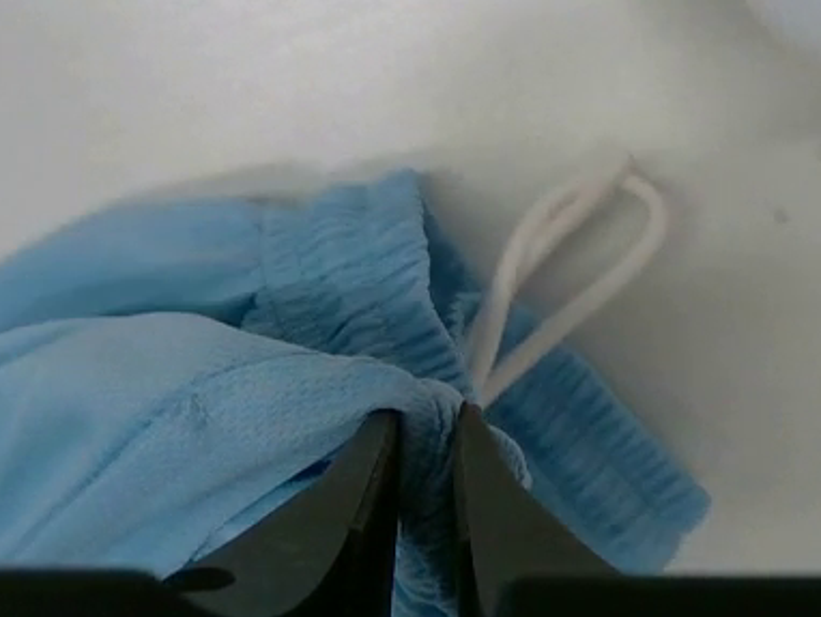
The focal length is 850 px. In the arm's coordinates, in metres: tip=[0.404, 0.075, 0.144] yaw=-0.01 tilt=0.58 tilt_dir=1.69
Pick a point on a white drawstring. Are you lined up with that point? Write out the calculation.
White drawstring: pixel (553, 220)
Going straight down, the gripper lands at: (432, 413)
Offset right in the picture ≈ 0.023 m
Offset up in the picture ≈ 0.013 m
Picture right, in the arm's axes = (cos(yaw), sin(yaw)) = (cos(-0.01), sin(-0.01)) = (1.000, -0.010)
Picture up, in the arm's axes = (-sin(yaw), cos(yaw)) = (0.010, 1.000)
Move = offset right × picture right + offset up × picture up = 0.023 × (1.000, -0.010) + 0.013 × (0.010, 1.000) = (0.023, 0.013) m
New position = tip + move = (0.404, 0.075) + (0.023, 0.013) = (0.427, 0.088) m
Distance to move = √(0.023² + 0.013²) = 0.026 m
Lined up (within 0.02 m)? 0.026 ≥ 0.02, so no
